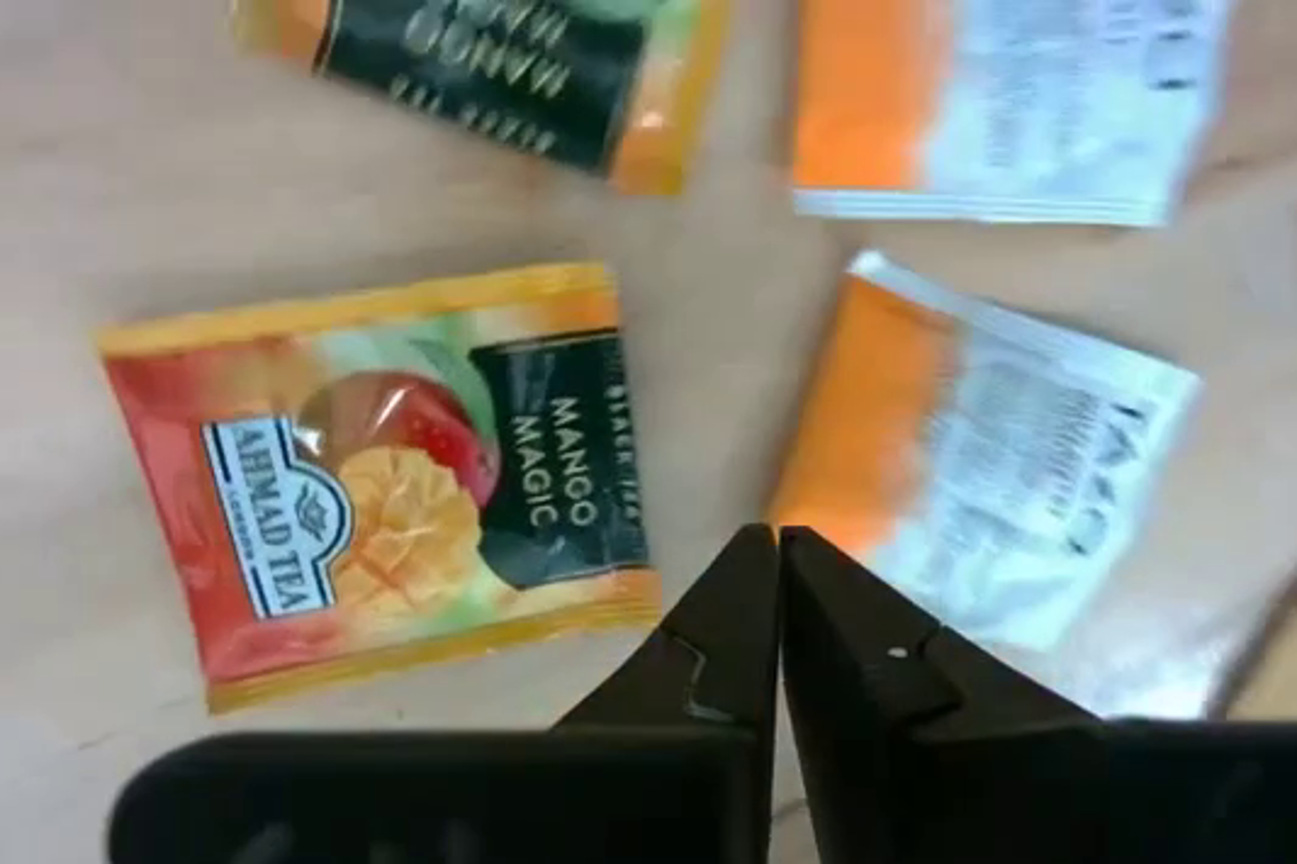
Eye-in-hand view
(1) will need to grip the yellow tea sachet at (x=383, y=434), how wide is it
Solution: approx. 73 mm
